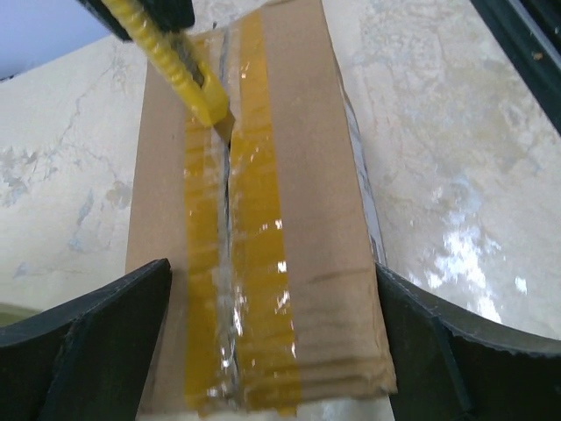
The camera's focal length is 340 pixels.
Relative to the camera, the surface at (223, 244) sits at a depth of 0.144 meters.
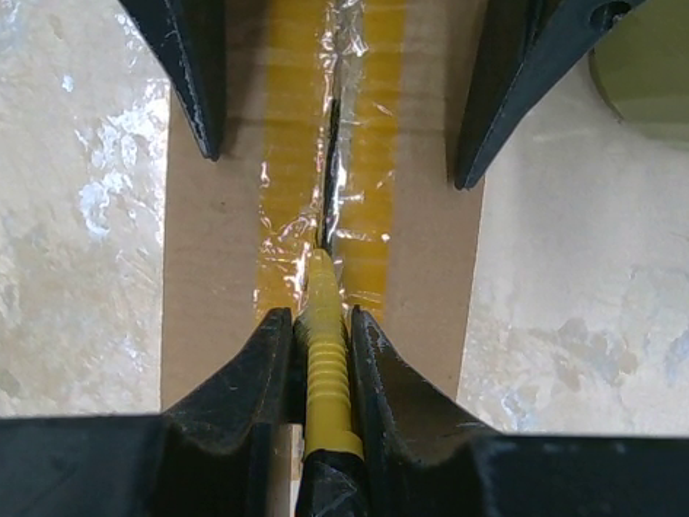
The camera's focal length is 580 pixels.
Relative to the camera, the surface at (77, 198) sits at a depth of 0.335 meters.
